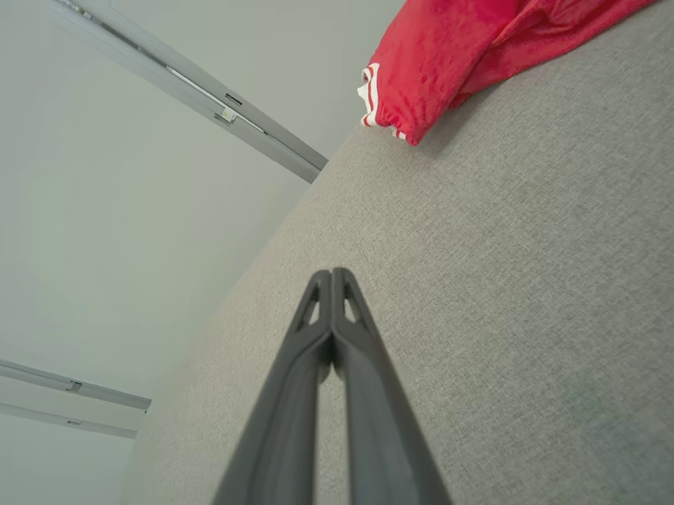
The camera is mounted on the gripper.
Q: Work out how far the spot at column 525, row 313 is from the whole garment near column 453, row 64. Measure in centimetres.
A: 16.6 centimetres.
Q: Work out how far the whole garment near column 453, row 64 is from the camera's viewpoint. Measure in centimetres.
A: 23.0 centimetres.
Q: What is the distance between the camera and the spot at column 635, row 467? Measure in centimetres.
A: 12.5 centimetres.
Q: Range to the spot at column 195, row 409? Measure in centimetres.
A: 41.7 centimetres.
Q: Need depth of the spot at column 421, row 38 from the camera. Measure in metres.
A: 0.244 metres.
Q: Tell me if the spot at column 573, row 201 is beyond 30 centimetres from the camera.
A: No.
